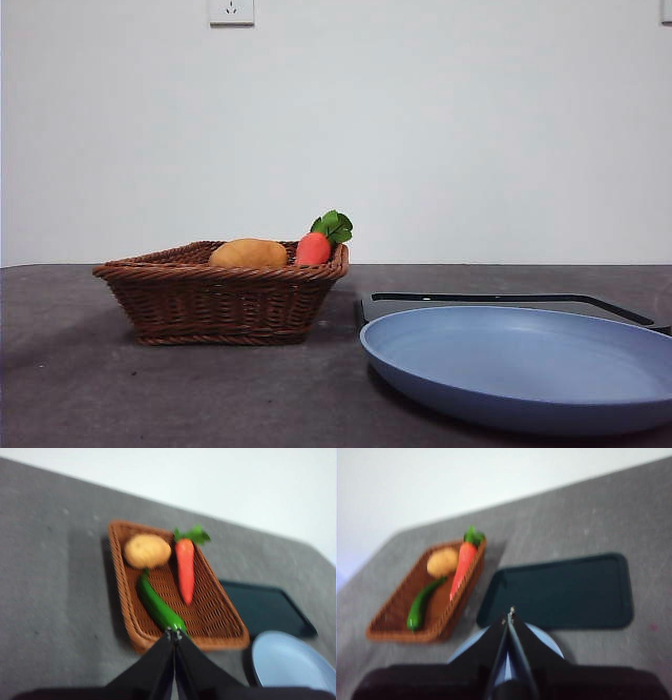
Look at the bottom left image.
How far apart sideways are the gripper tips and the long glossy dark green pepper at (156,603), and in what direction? left: 0.027 m
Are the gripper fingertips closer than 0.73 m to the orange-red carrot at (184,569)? yes
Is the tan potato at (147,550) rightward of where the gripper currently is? no
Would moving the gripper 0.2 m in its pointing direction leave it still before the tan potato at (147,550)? yes
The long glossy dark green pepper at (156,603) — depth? ~0.395 m
